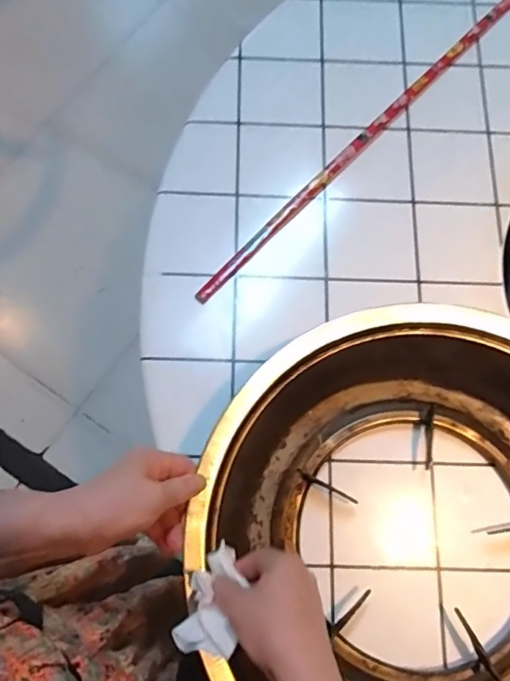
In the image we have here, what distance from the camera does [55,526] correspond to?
0.356m

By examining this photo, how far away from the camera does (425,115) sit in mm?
645

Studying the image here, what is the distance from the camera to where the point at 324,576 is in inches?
19.12

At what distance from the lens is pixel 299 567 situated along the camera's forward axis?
0.367 m

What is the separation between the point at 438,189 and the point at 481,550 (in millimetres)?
399

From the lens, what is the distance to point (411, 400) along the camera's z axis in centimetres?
53.4

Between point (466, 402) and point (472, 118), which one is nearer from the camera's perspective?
point (466, 402)

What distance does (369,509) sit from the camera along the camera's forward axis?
50.4 centimetres

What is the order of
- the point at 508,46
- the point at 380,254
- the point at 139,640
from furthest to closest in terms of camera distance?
the point at 508,46 > the point at 380,254 > the point at 139,640

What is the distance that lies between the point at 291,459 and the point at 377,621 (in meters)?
0.167

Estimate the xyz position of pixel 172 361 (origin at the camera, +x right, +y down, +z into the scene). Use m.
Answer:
(-0.086, 0.023, 0.550)

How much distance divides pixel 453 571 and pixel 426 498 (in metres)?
0.071

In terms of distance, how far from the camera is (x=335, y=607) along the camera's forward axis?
0.475m

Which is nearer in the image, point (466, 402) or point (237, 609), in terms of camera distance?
point (237, 609)

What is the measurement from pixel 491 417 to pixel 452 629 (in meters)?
0.208

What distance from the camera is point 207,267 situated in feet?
1.918

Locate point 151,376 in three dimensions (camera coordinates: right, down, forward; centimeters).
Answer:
(-10.7, 3.8, 54.4)

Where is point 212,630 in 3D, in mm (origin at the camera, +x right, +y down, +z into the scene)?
(-31, 210, 368)

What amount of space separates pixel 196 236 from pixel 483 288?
0.324m

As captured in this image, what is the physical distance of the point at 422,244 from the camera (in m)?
0.595

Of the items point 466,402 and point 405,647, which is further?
point 466,402

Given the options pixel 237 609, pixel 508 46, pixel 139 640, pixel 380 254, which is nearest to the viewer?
pixel 237 609

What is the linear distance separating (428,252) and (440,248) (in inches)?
0.56
